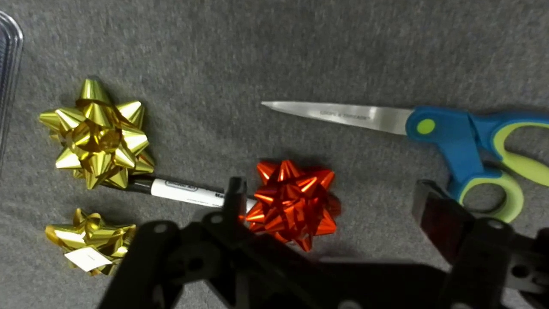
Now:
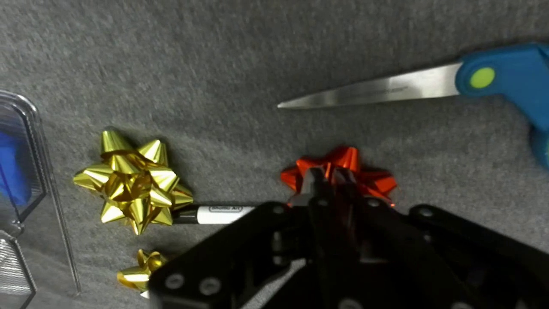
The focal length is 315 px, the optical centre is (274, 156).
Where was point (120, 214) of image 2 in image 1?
[77, 164]
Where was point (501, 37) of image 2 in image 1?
[445, 100]
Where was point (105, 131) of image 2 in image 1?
[88, 80]
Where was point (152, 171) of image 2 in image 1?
[124, 131]
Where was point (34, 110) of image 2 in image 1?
[20, 37]
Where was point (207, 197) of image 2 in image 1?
[166, 172]
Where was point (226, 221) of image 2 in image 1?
[178, 199]
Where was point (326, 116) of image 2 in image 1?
[298, 125]
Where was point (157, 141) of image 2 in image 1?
[138, 103]
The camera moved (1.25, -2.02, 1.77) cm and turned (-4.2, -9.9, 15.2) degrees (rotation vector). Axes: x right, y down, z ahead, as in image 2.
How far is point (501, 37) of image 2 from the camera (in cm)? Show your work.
In image 1: (445, 100)
Lens distortion: small
Without the rotation = (445, 100) rotated by (4.2, 9.9, -15.2) degrees = (500, 11)
Disparity in y = 11 − 37 = -26 px
Pixels from centre = 11 − 156 = -145 px
Depth = (focal length × move down − pixels from centre × move ahead) ÷ disparity = (315 × (-2.02) − (-145) × 1.77) ÷ (-26) = (-636.3 − (-256.65)) ÷ (-26) = -379.65 ÷ (-26) = 14.6 cm
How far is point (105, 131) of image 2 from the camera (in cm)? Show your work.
In image 1: (88, 80)
Lens distortion: small
Without the rotation = (88, 80) rotated by (4.2, 9.9, -15.2) degrees = (138, 104)
Disparity in x = 138 − 105 = 33 px
Pixels from centre = 138 − 274 = -136 px
Depth = (focal length × move right − pixels from centre × move ahead) ÷ disparity = (315 × 1.25 − (-136) × 1.77) ÷ 33 = (393.75 − (-240.72)) ÷ 33 = 634.47 ÷ 33 = 19.2 cm
